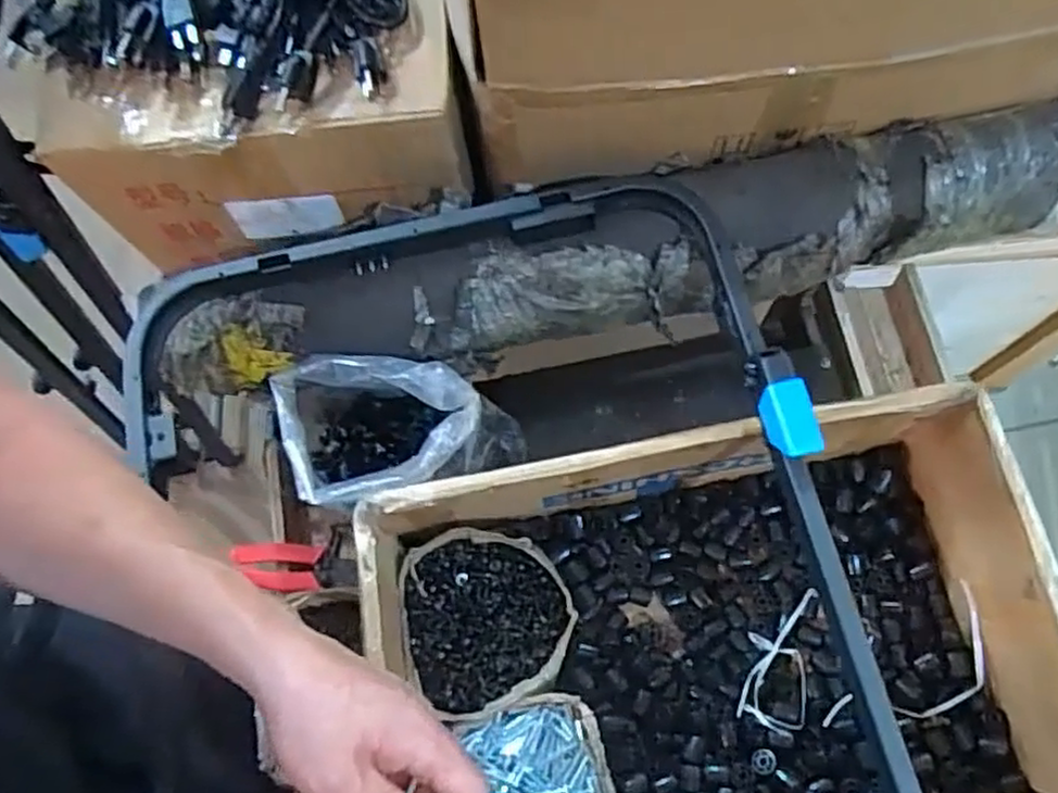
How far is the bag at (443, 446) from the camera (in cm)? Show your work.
Endpoints: (280, 435), (522, 436)
True size ≈ 22.5 cm
Size in the image = √((522 - 280)² + (436 - 435)²) = 242 px
Focal length ≈ 770 px
Distance = focal length · true size / size in the image = 770 · 22.5 / 242 = 71.6 cm
